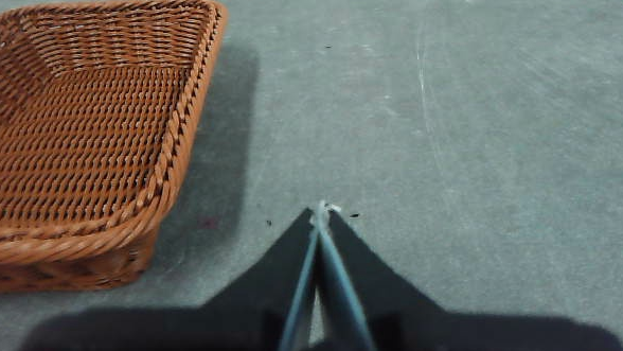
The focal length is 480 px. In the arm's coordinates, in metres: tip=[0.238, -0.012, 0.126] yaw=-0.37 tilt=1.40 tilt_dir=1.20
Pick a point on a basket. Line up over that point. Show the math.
Basket: at (93, 128)
Going straight down, the gripper lands: below the image
Offset right in the image ≈ -0.167 m
Offset up in the image ≈ 0.207 m
Image right, in the arm's axes = (cos(yaw), sin(yaw)) = (cos(-0.37), sin(-0.37)) = (0.932, -0.362)
Image up, in the arm's axes = (-sin(yaw), cos(yaw)) = (0.362, 0.932)
Move = offset right · image right + offset up · image up = -0.167 · (0.932, -0.362) + 0.207 · (0.362, 0.932) = (-0.081, 0.253) m
Goal = tip + move = (0.238, -0.012) + (-0.081, 0.253) = (0.157, 0.241) m
Length of the move = √((-0.081)² + 0.253²) = 0.266 m
Already lined up (within 0.02 m)? 0.266 ≥ 0.02, so no
